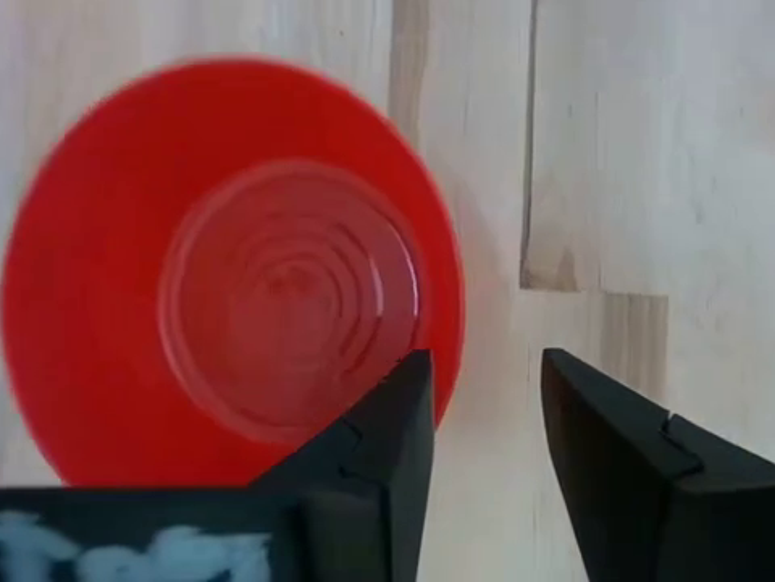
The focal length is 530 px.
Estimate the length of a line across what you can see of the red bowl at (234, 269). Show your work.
Physical span ≈ 11.6 cm
Edge pixels: (4, 344), (440, 198)
Span in pixels = √((440 − 4)² + (344 − 198)²) = 460 px
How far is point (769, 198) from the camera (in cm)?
14.9
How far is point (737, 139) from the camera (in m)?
0.15
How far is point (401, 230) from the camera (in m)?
0.16
